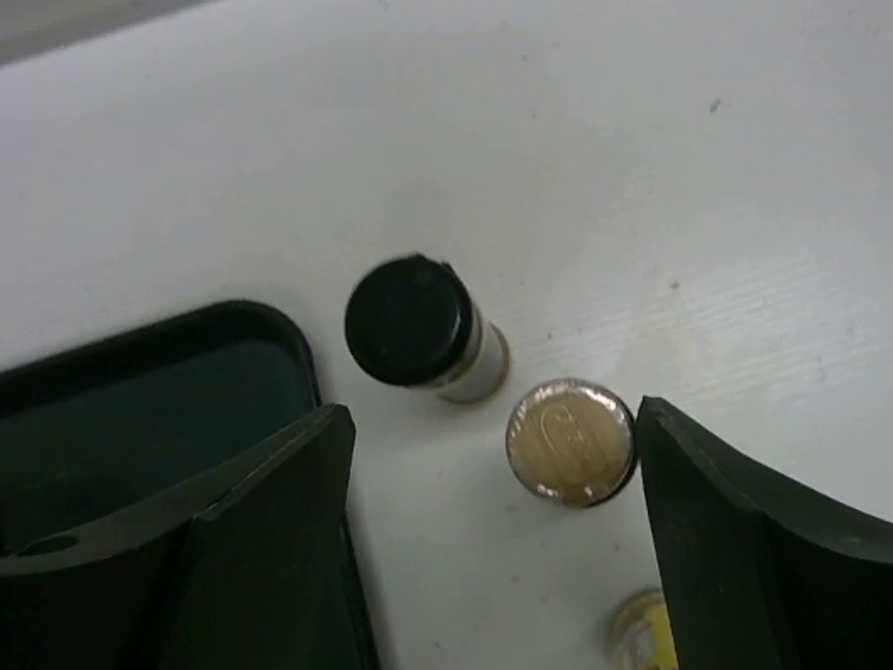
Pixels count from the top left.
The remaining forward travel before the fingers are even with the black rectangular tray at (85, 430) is 3.6 in.
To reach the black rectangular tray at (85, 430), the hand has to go left.
